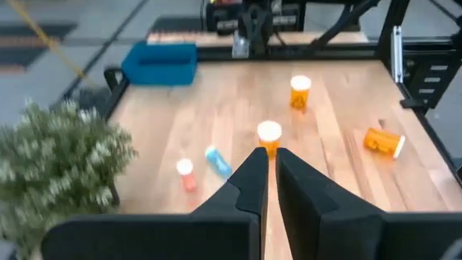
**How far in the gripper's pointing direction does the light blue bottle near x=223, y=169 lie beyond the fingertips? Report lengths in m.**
0.337m

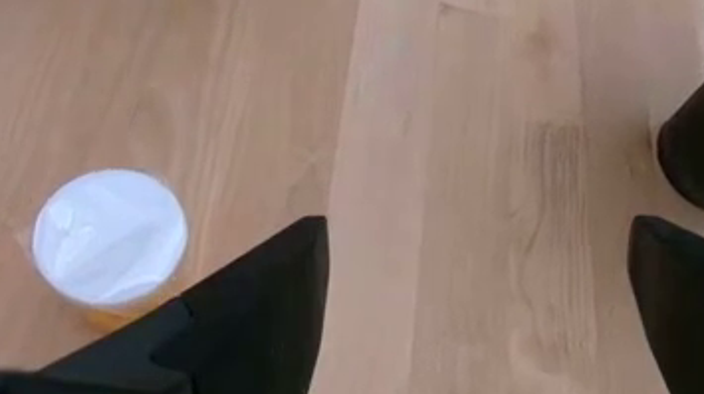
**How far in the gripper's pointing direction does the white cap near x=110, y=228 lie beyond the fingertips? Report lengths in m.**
0.082m

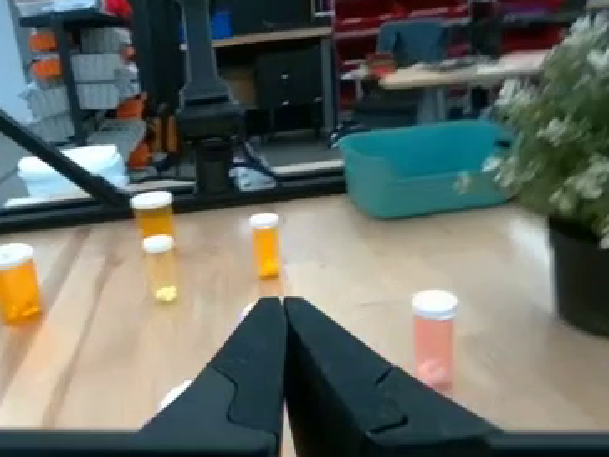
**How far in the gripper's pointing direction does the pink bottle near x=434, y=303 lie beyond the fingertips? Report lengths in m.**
0.204m

